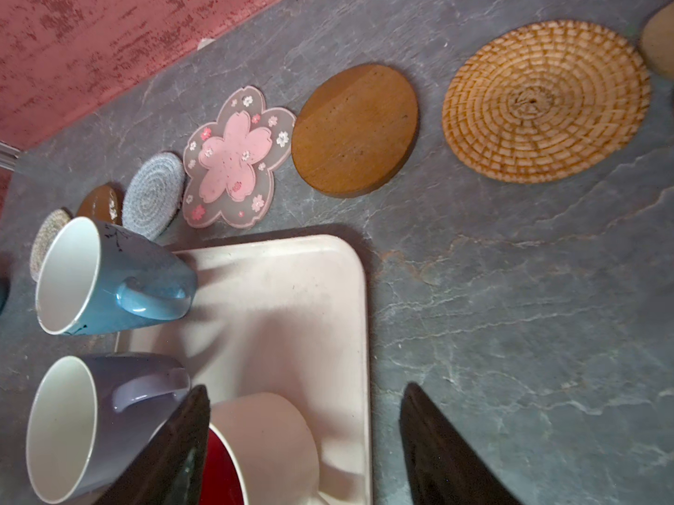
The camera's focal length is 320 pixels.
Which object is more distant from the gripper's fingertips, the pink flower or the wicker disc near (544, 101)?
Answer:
The pink flower
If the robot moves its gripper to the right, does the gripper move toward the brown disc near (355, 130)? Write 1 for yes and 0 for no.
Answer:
1
